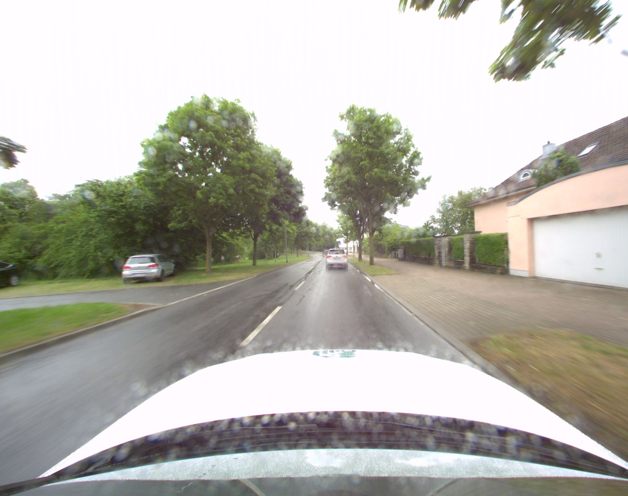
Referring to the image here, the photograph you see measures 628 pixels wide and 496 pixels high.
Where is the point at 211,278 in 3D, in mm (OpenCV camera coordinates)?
(-5593, 1658, 15165)

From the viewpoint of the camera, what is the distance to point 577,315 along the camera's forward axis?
15.6 ft

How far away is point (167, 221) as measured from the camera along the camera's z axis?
17760mm

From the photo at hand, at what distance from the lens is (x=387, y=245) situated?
111 feet

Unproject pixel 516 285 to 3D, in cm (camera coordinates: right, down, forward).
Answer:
(648, 118, 812)

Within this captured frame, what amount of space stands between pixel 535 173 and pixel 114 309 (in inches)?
693

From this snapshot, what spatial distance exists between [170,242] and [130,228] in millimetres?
2999

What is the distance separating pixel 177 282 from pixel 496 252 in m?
15.9

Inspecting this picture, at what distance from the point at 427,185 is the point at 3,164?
19.9 meters

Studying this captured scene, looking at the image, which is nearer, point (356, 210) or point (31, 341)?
point (31, 341)

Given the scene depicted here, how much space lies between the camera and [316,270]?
64.5ft

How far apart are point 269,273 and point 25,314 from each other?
1134 centimetres

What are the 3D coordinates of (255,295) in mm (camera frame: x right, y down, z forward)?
(-1938, 1597, 9269)

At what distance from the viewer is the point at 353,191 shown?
1979 cm

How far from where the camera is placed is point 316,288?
10.8 m

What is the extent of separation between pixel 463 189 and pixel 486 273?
21453 mm

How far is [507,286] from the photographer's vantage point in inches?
321

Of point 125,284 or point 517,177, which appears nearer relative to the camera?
point 125,284

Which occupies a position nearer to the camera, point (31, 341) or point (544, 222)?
point (31, 341)

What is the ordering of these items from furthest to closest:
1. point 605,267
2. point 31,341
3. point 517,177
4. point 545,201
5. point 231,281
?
point 517,177, point 231,281, point 545,201, point 605,267, point 31,341

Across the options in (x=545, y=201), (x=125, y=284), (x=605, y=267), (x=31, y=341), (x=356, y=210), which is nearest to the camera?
(x=31, y=341)

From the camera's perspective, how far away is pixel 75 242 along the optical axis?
17.7m

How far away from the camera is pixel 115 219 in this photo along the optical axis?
17002 mm
